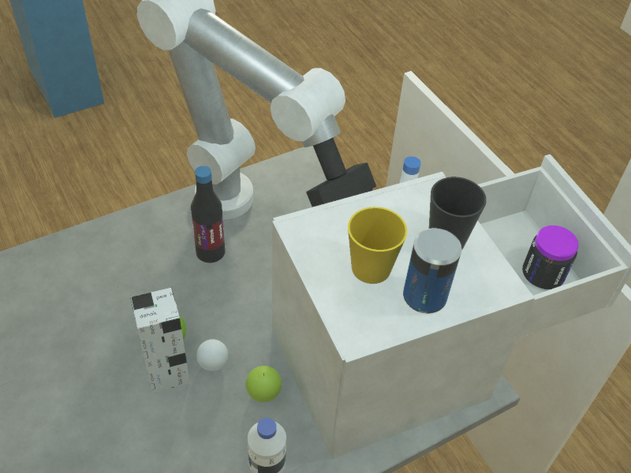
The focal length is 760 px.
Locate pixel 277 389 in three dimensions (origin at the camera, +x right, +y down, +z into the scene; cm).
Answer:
(-6.7, 26.7, 132.5)

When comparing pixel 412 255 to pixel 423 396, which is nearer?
pixel 412 255

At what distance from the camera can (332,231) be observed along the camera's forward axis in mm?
1214

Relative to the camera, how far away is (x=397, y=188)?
128.3 cm

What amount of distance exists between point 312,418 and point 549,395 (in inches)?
26.75

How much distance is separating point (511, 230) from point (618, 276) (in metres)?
0.234

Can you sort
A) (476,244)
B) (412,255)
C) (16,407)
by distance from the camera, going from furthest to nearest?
(16,407) > (476,244) > (412,255)

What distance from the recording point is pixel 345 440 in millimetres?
1252

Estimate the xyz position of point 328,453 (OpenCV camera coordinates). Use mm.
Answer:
(22, 369, 1293)

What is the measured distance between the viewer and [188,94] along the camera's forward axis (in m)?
1.447

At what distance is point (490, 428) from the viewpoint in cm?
205.5

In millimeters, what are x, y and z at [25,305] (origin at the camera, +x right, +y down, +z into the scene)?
(-558, 133, 1466)

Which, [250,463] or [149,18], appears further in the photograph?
[149,18]

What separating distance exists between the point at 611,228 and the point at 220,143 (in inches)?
29.29

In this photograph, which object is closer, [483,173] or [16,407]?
[16,407]

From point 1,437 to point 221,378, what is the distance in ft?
1.249

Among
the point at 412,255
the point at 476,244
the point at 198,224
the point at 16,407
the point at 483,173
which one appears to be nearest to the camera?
the point at 412,255

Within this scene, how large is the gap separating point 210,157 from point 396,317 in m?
0.581

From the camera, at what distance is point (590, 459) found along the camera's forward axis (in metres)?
2.167

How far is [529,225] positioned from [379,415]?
48.0 centimetres

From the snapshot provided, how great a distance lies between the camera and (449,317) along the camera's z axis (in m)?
1.114

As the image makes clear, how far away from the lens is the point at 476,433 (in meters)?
2.142

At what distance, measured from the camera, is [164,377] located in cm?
132.8
